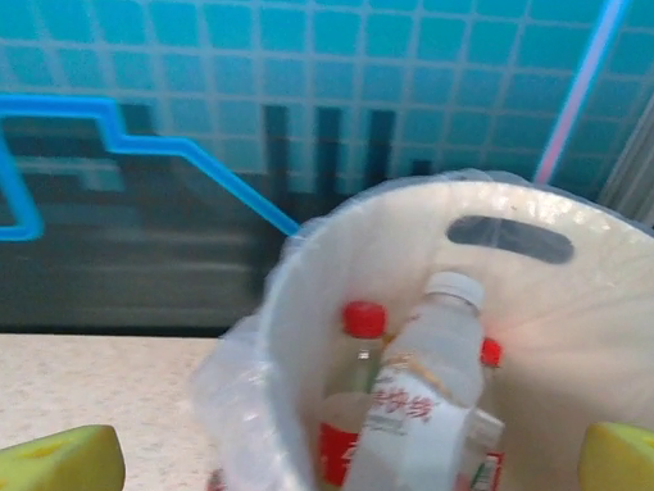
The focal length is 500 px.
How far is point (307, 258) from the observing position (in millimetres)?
282

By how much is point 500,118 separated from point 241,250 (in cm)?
27.1

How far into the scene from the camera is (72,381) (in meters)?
0.54

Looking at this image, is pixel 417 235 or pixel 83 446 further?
pixel 417 235

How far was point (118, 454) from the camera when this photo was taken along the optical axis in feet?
0.31

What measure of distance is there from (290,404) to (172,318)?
386 mm

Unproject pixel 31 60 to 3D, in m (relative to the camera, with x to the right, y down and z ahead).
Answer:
(-0.217, -0.135, 0.377)

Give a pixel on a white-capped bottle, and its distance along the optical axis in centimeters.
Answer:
(412, 427), 28.1 centimeters

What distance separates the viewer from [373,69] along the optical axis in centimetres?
38.0

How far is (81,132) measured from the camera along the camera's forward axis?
417 mm

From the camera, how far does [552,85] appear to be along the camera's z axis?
0.38 meters

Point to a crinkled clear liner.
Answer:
(232, 381)

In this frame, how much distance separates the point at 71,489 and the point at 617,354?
347mm

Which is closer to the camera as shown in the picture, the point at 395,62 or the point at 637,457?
the point at 637,457

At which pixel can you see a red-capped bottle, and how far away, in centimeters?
(353,376), 35.4 centimeters

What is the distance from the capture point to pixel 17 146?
1.397ft

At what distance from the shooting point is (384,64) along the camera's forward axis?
1.238 feet

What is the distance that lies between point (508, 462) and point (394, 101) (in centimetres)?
30.8

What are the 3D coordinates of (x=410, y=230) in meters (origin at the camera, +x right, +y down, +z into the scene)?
(0.057, -0.010, 0.340)

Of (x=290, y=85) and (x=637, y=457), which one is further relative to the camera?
(x=290, y=85)
